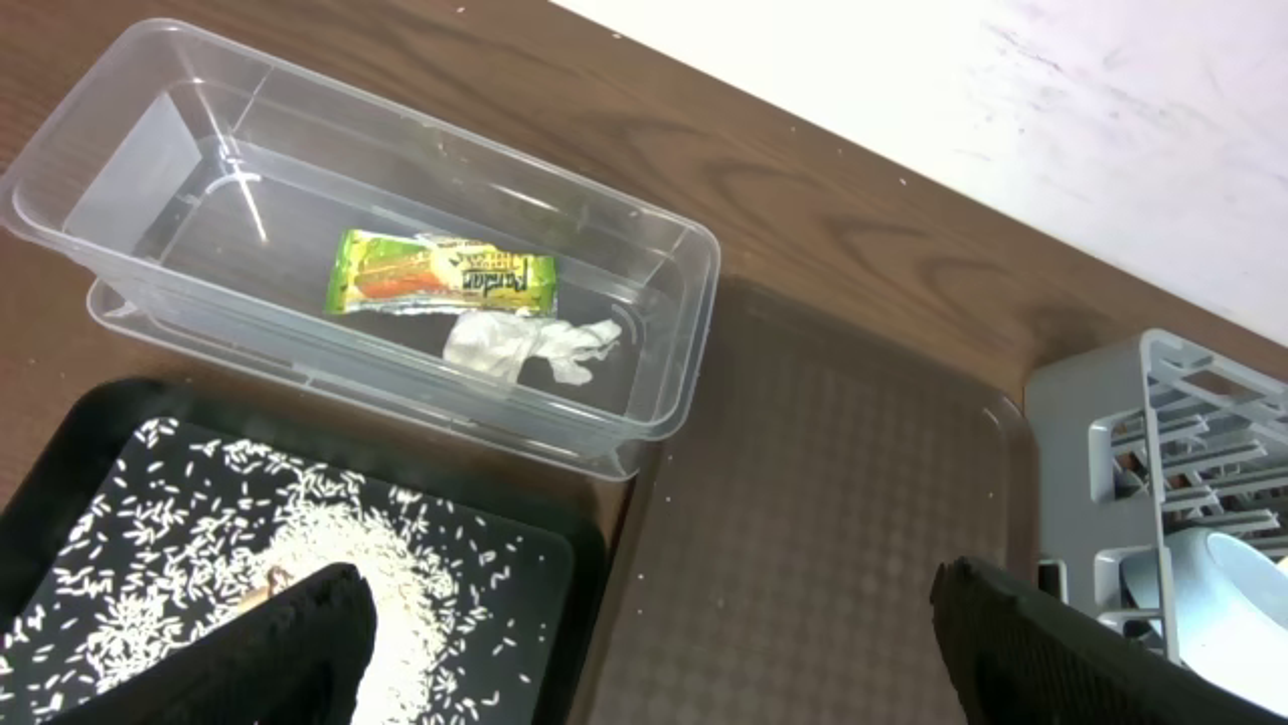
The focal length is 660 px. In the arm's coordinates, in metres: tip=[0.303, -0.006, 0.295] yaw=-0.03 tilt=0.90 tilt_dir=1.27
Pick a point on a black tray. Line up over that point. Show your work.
Black tray: pixel (81, 464)
Spot straight below the gripper: (474, 625)
Gap right in the picture ≈ -0.203 m
Gap up in the picture ≈ 0.073 m
Picture right, in the arm's axes = (cos(yaw), sin(yaw)) = (cos(-0.03), sin(-0.03)) = (1.000, -0.030)
Picture up, in the arm's axes = (-sin(yaw), cos(yaw)) = (0.030, 1.000)
Move = gap right × picture right + gap up × picture up = -0.203 × (1.000, -0.030) + 0.073 × (0.030, 1.000) = (-0.201, 0.079) m
Goal = tip + move = (0.303, -0.006) + (-0.201, 0.079) = (0.102, 0.073) m
Length of the move = √((-0.201)² + 0.079²) = 0.216 m
Lined up already (within 0.02 m)? 0.216 ≥ 0.02, so no
